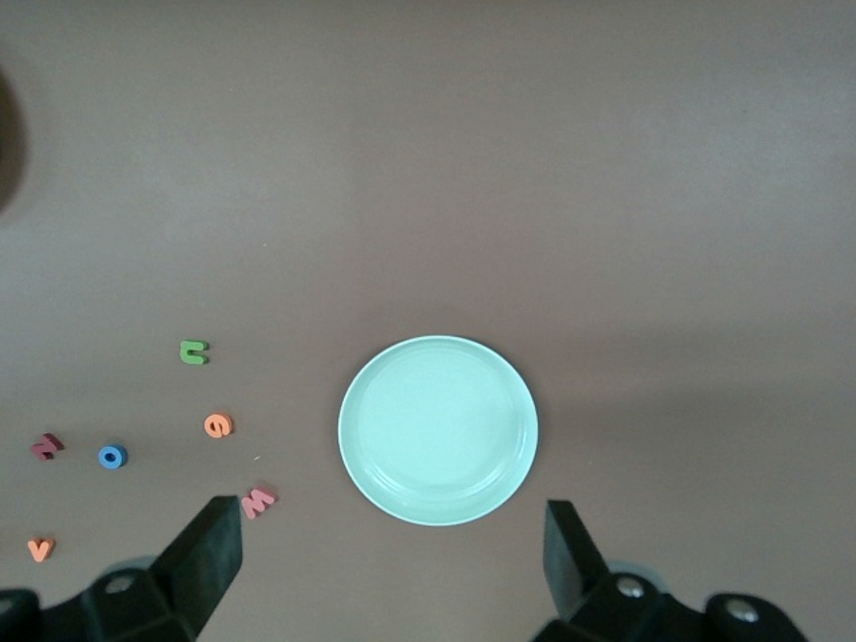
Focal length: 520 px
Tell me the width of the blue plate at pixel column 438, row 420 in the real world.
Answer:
19.8 cm
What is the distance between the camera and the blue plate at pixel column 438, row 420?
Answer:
53.5 cm
